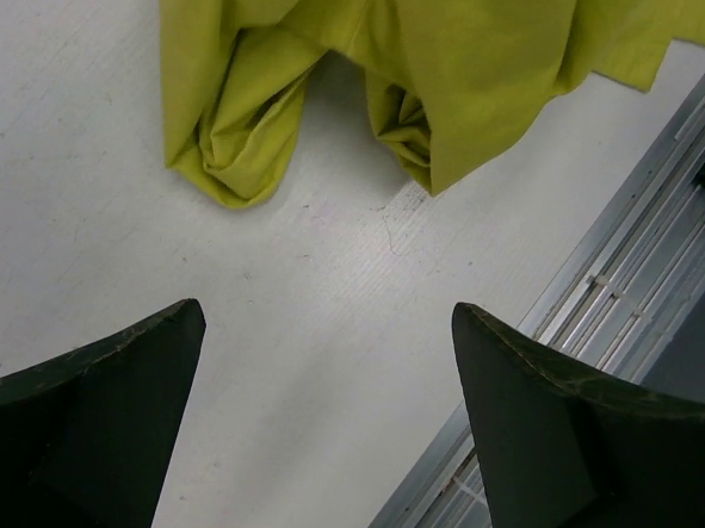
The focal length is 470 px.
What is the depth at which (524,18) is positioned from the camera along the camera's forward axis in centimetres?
21.3

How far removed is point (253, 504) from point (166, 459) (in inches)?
10.55

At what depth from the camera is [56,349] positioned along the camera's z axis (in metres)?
0.31

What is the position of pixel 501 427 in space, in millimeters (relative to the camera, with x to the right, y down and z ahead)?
(33, 36, 104)

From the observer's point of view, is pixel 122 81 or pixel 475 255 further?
pixel 475 255

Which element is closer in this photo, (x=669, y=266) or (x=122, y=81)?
(x=122, y=81)

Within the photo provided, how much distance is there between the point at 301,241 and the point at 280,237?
0.01 m

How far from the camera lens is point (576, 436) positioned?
70mm

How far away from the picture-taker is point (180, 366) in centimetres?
13.2

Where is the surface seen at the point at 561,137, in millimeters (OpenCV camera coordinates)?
(172, -104, 388)

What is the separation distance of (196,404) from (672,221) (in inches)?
17.21

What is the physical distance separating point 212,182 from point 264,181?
0.113ft

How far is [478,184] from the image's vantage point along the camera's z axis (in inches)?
14.71

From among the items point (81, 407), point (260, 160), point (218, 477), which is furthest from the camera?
point (218, 477)

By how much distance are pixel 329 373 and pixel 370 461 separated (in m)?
0.08

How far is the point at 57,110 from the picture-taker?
0.980 ft

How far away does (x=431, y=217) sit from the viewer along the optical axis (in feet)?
1.20

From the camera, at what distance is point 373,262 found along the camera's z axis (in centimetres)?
35.9

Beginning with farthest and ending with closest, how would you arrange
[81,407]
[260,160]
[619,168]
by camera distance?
[619,168] → [260,160] → [81,407]

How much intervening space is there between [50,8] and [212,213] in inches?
6.48

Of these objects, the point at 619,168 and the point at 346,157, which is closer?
the point at 346,157

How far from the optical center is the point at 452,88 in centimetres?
23.0

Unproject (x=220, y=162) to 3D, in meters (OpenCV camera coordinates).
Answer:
(-0.084, -0.064, 0.293)
